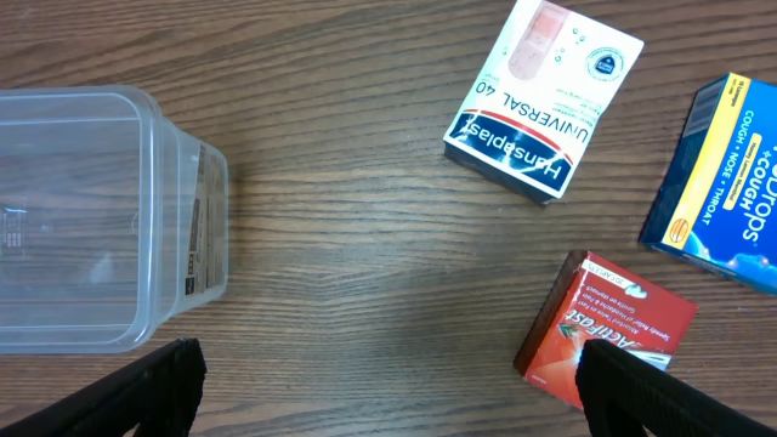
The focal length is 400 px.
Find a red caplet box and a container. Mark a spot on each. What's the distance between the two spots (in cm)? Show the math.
Red caplet box: pixel (608, 305), depth ≈ 23.0 cm
Container: pixel (114, 261), depth ≈ 29.7 cm
Gap across the image ≈ 33.8 cm
Depth gap = 29.7 - 23.0 = 6.7 cm
Straight-line distance = √(gap across the image² + depth gap²) = √(33.8² + 6.7²) = 34.5 cm
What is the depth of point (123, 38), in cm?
30.7
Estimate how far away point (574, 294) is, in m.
0.233
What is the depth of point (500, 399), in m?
0.264
